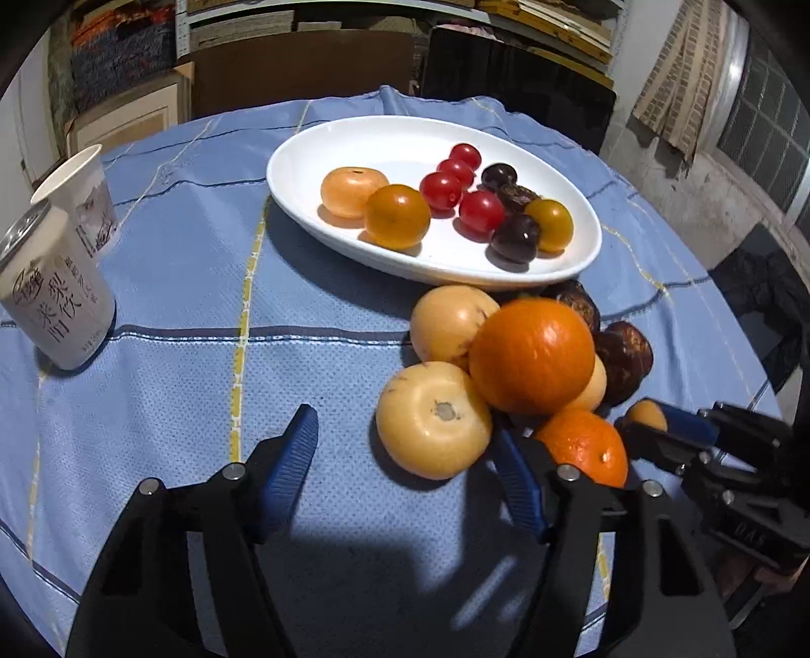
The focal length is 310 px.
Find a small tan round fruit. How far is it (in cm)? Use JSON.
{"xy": [434, 421], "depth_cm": 10.0}
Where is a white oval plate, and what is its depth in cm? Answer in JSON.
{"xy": [406, 147], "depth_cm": 27.2}
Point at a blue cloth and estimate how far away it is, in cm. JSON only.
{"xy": [383, 565], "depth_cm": 9.5}
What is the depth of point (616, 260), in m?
0.223
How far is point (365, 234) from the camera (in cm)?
18.0
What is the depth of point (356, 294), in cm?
16.5
